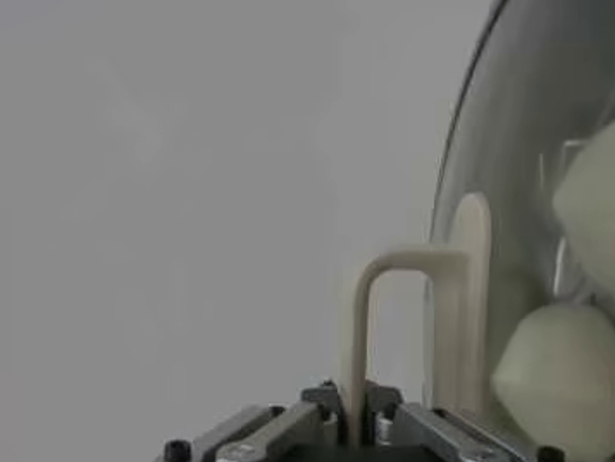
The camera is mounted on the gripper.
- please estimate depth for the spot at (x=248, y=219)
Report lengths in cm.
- 46.4 cm
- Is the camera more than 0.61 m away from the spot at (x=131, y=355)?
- No
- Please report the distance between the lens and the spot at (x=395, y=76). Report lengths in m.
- 0.469 m
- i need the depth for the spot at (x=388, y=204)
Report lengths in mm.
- 464 mm
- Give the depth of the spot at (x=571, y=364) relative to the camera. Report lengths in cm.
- 24.6 cm
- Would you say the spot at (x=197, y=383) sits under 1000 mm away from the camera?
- Yes
